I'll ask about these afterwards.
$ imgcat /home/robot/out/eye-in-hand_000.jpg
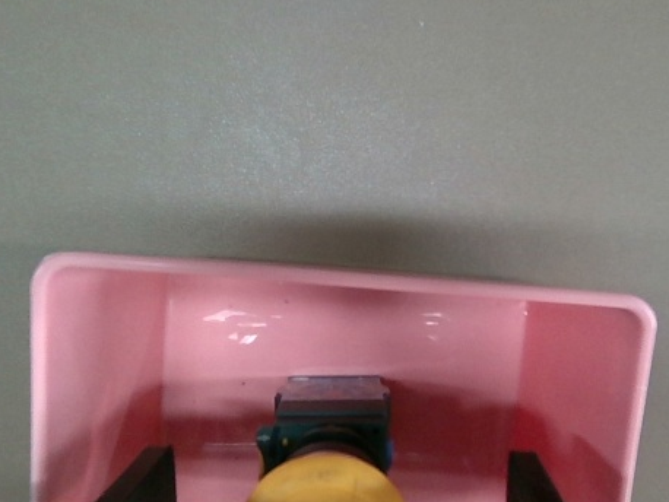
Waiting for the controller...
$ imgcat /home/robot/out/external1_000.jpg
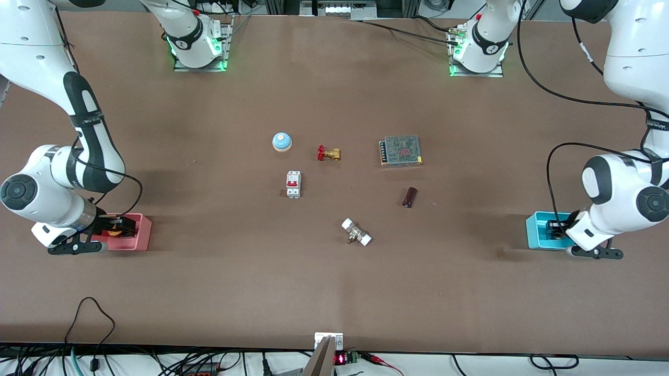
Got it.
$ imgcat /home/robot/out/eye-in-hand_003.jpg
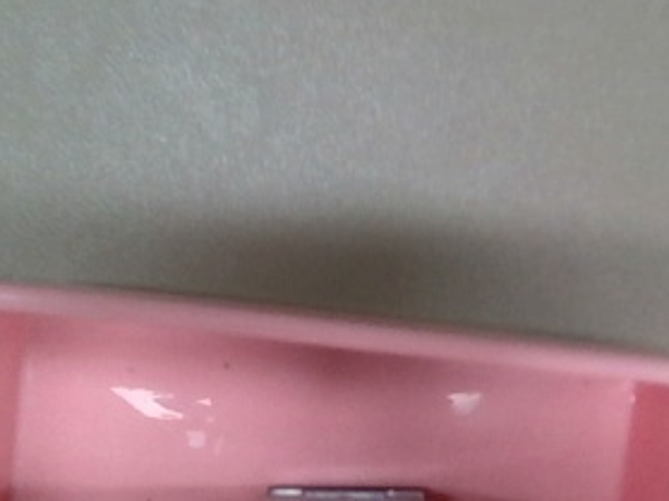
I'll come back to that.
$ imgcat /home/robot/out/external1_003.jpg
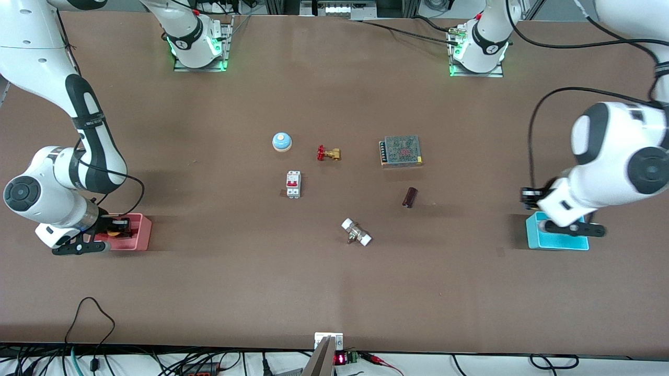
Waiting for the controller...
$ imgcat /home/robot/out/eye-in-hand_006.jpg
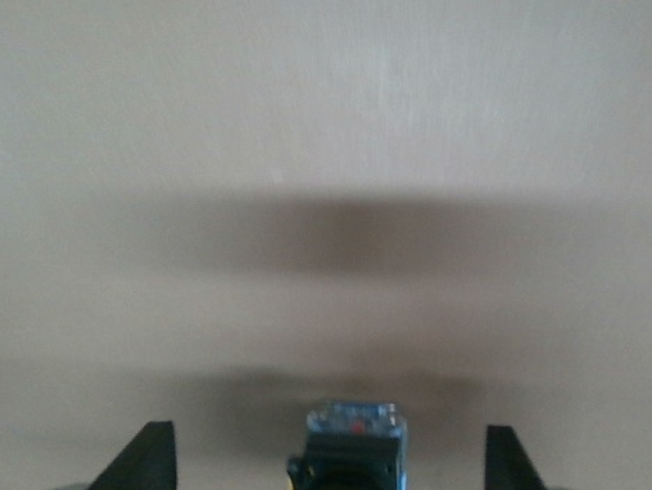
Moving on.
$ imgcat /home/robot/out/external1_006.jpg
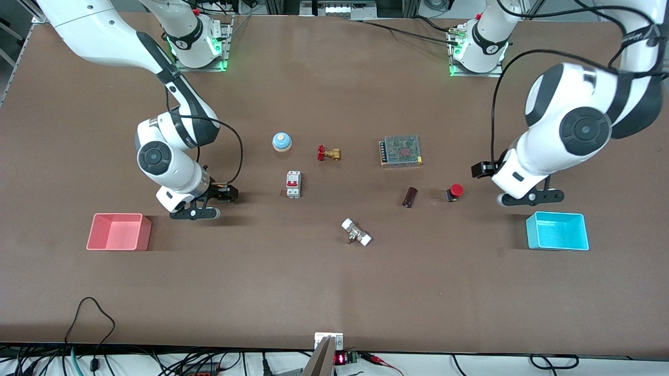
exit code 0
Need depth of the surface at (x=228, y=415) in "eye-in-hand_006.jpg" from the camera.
221 mm
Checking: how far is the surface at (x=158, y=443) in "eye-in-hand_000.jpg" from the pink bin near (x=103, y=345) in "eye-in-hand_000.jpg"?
65 mm
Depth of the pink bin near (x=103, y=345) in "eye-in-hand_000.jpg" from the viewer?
155 mm
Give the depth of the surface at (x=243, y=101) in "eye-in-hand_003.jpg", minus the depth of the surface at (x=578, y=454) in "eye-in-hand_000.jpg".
31 mm
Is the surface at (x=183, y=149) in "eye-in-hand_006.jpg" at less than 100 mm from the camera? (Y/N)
N
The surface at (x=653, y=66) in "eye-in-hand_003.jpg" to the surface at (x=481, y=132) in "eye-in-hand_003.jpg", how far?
39 mm
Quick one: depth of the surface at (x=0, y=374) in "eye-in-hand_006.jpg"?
230 mm
